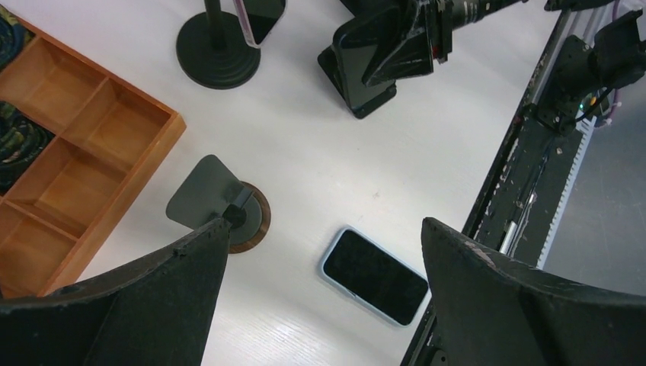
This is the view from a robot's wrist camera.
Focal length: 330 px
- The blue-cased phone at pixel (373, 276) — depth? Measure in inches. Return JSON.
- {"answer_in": 17.4}
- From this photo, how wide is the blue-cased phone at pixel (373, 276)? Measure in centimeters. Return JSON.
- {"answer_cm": 7.6}
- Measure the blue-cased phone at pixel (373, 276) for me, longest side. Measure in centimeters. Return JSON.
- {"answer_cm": 15.1}
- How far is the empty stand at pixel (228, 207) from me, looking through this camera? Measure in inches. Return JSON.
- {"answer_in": 14.5}
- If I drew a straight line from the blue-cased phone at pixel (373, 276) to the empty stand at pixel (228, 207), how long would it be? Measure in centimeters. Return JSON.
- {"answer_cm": 21.1}
